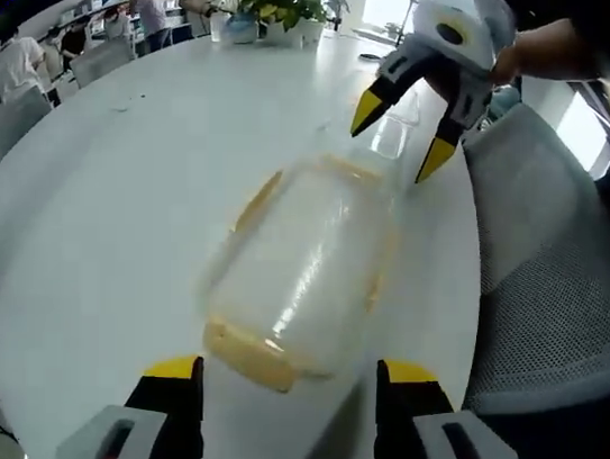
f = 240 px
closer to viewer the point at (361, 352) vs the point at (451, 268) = The point at (361, 352).
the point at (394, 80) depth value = 0.18 meters.
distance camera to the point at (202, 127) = 0.27 meters.
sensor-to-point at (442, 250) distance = 0.20 meters.
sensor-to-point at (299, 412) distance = 0.11 meters.
